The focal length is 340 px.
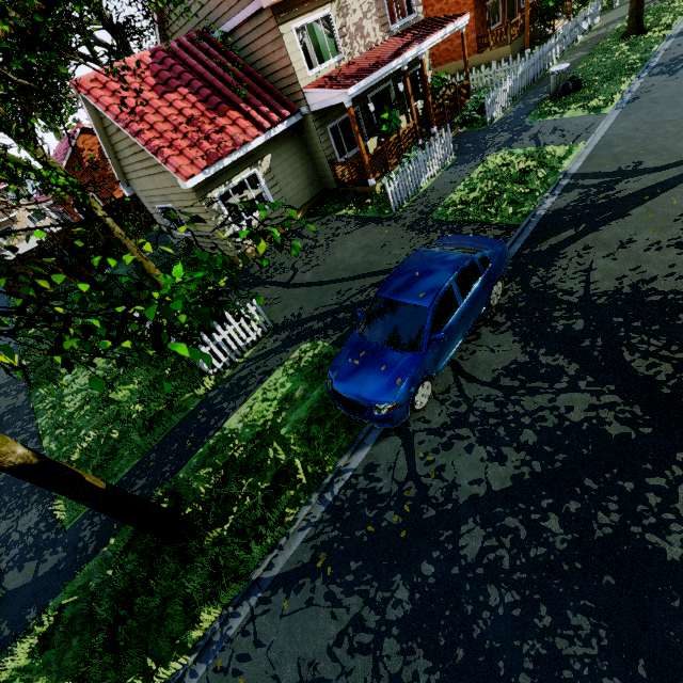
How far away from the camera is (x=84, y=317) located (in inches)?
81.6

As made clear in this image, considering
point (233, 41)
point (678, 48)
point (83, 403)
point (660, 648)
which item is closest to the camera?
point (660, 648)

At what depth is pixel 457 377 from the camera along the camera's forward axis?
6.10m

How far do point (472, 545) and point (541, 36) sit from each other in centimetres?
2983

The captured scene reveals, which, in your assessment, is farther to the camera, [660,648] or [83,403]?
[83,403]

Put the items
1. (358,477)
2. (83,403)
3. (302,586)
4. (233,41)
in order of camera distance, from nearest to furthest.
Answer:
(302,586) < (358,477) < (83,403) < (233,41)

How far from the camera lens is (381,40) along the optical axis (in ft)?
44.8

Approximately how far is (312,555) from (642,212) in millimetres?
9364

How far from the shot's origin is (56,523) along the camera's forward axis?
23.0ft

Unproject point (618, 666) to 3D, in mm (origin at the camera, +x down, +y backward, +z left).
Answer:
(3016, -3170, -2571)

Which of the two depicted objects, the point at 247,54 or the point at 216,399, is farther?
the point at 247,54

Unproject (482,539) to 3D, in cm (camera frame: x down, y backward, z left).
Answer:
(246, -425, -176)

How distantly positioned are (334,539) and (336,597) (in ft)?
2.23

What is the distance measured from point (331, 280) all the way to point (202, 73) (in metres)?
9.00

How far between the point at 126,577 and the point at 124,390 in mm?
5377

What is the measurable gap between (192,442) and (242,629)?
3668 millimetres

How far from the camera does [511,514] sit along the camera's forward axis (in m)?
4.32

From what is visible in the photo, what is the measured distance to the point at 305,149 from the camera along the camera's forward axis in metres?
13.5

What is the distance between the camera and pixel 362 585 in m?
4.37

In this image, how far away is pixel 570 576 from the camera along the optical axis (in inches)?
146

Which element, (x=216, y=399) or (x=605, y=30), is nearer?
(x=216, y=399)

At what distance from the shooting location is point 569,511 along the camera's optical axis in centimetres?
412

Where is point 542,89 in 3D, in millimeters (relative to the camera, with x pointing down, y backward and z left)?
(-11092, -15008, -8841)
